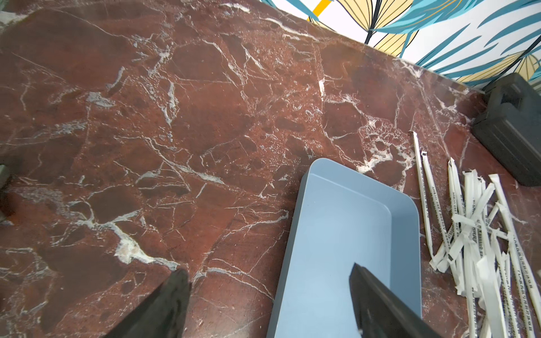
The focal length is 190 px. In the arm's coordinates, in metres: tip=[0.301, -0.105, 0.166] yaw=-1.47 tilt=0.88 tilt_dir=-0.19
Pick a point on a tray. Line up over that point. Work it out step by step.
Tray: at (356, 220)
Where the gripper would land: (229, 257)
Gap right in the picture ≈ 0.188 m
Gap up in the picture ≈ 0.046 m
Picture right, in the arm's axes = (cos(yaw), sin(yaw)) = (cos(-1.47), sin(-1.47)) = (0.101, -0.995)
Picture up, in the arm's axes = (-sin(yaw), cos(yaw)) = (0.995, 0.101)
Move = gap right * picture right + gap up * picture up = 0.188 * (0.101, -0.995) + 0.046 * (0.995, 0.101) = (0.065, -0.182) m
Target = tip + move = (0.301, -0.105) + (0.065, -0.182) = (0.366, -0.287) m
Distance to move = sqrt(0.065^2 + (-0.182)^2) = 0.193 m
Lined up already (within 0.02 m)? 0.193 >= 0.02, so no
